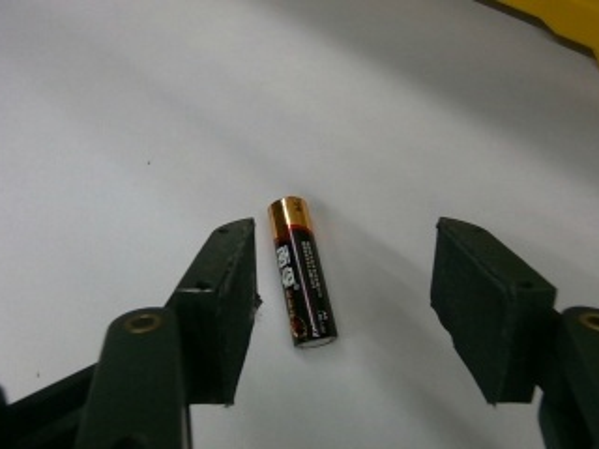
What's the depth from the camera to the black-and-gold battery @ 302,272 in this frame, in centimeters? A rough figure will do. The depth is 13 centimeters.
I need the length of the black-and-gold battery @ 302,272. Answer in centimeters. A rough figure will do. I'd put the black-and-gold battery @ 302,272 at 5 centimeters.
